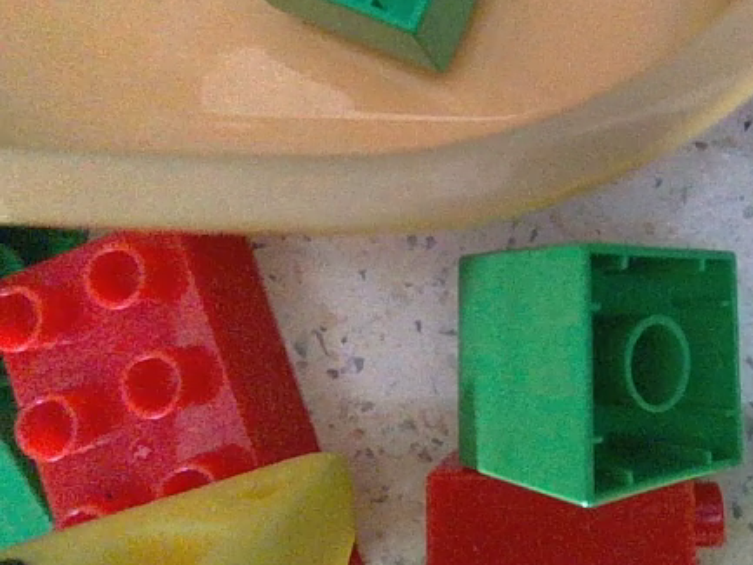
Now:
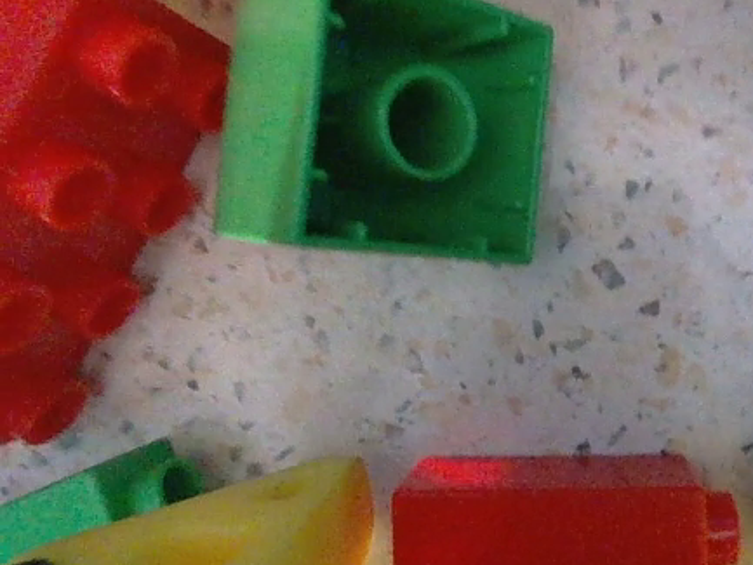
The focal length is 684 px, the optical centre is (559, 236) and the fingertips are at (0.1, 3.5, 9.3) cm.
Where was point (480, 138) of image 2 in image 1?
[692, 361]
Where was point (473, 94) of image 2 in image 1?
[684, 326]
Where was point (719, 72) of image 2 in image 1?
out of view
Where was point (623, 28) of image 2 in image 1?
out of view
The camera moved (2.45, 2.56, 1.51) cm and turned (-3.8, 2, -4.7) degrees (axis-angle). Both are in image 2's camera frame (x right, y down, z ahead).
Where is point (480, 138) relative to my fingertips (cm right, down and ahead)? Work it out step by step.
Same point in image 1: (692, 361)
Lens distortion: small
With the camera's turn undone = (692, 361) rotated by (3.8, -2, 4.7) degrees = (658, 323)
Disparity in y = 323 − 138 = 185 px
Pixels from centre = 323 − 236 = 87 px
Depth = (focal length × move down − pixels from centre × move ahead) / disparity = (684 × 2.56 − 87 × 1.51) / 185 = (1751.04 − 131.37) / 185 = 1619.67 / 185 = 8.8 cm
Right of the camera = (x − centre x) × depth / focal length = (480 − 559) × 8.8 / 684 = -1.0 cm
Down from the camera = (y − centre y) × depth / focal length = (138 − 236) × 8.8 / 684 = -1.3 cm
From the fingertips = (right, down, depth) − fingertips = (-1.0, -1.3, 8.8) − (0.1, 3.5, 9.3) = (-1.1, -4.8, -0.5) cm
Between the fingers? no
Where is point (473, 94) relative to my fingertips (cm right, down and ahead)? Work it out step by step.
Same point in image 1: (684, 326)
Lens distortion: small
With the camera's turn undone = (684, 326) rotated by (3.8, -2, 4.7) degrees = (653, 289)
Disparity in y = 289 − 94 = 195 px
Pixels from centre = 289 − 236 = 53 px
Depth = (focal length × move down − pixels from centre × move ahead) / disparity = (684 × 2.56 − 53 × 1.51) / 195 = (1751.04 − 80.03) / 195 = 1671.01 / 195 = 8.6 cm
Right of the camera = (x − centre x) × depth / focal length = (473 − 559) × 8.6 / 684 = -1.1 cm
Down from the camera = (y − centre y) × depth / focal length = (94 − 236) × 8.6 / 684 = -1.8 cm
From the fingertips = (right, down, depth) − fingertips = (-1.1, -1.8, 8.6) − (0.1, 3.5, 9.3) = (-1.2, -5.3, -0.7) cm
Between the fingers? no
